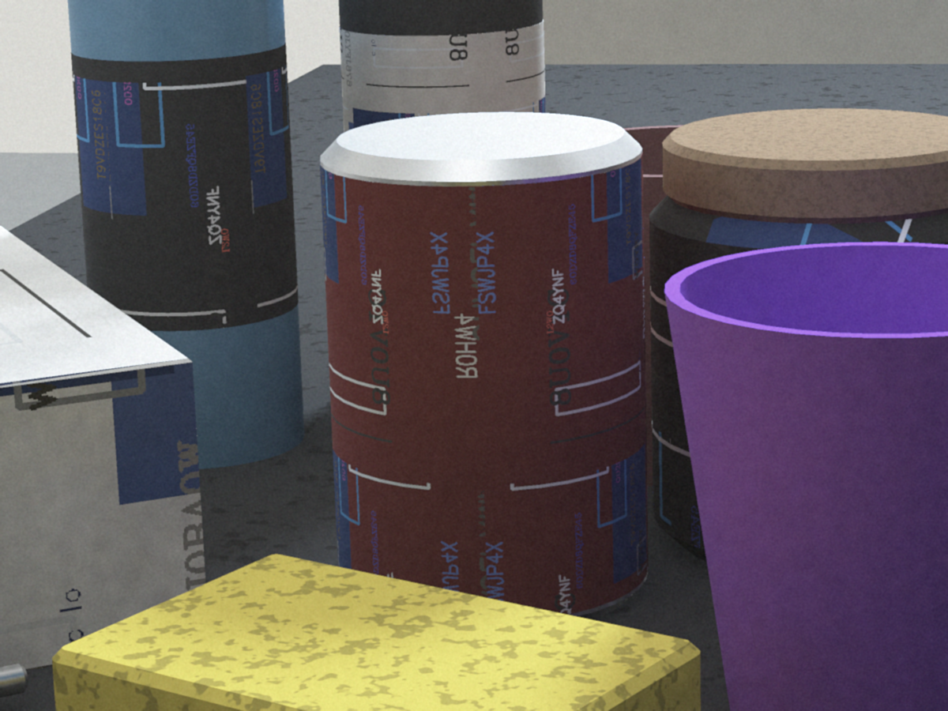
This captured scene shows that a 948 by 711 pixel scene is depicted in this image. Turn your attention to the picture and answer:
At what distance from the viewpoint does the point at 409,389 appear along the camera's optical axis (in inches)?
22.37

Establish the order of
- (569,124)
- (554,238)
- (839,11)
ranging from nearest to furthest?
(554,238) → (569,124) → (839,11)

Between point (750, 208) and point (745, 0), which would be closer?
point (750, 208)

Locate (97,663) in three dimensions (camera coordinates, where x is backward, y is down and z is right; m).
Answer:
(-0.476, 0.057, -0.070)

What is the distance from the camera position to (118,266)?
710mm

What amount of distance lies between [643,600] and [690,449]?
9.5 centimetres

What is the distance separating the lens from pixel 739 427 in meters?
0.491

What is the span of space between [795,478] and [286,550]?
19.6 centimetres

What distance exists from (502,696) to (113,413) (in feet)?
0.488

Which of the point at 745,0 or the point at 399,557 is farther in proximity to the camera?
the point at 745,0

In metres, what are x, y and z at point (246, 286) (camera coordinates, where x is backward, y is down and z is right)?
(-0.712, -0.019, -0.063)

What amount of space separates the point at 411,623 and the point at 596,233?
0.116 meters

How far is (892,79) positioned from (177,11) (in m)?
0.777

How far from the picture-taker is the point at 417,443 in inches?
22.47

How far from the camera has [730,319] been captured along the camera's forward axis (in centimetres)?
48.7

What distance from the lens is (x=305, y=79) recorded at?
57.74 inches

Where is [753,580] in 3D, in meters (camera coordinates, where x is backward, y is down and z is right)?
(-0.503, 0.044, 0.055)

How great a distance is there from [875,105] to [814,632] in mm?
846

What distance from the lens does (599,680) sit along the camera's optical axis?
45.8 centimetres

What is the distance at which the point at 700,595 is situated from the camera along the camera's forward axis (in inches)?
23.84

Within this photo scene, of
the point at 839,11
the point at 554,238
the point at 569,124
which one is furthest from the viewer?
the point at 839,11

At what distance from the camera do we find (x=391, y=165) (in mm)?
560
